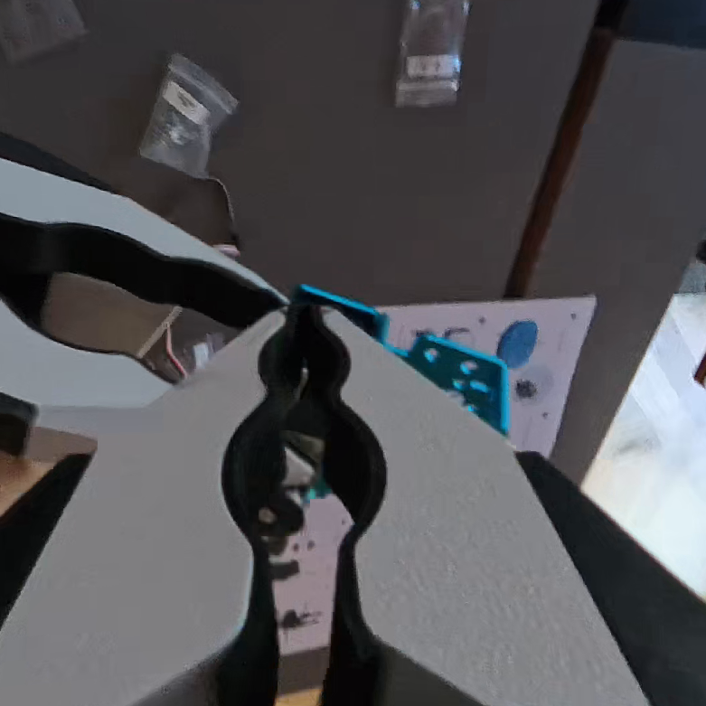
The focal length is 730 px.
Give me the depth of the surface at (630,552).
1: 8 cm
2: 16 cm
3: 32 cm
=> 1
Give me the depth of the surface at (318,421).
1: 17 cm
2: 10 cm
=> 1
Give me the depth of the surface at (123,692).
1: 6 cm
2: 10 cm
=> 1
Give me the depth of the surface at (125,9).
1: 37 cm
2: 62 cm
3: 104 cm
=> 1
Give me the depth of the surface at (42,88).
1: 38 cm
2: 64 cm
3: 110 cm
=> 1
